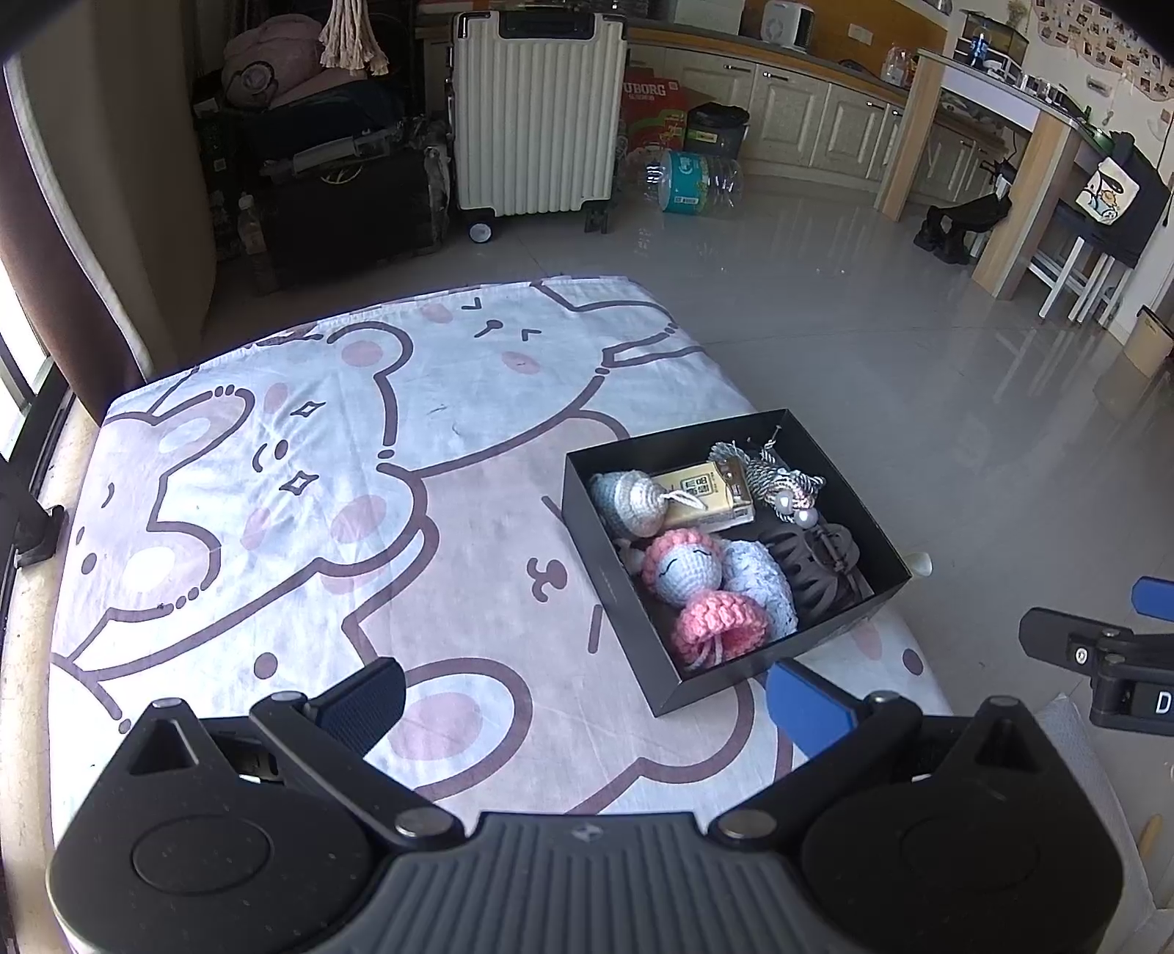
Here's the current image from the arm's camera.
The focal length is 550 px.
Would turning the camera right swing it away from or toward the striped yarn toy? Toward
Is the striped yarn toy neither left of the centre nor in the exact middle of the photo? Yes
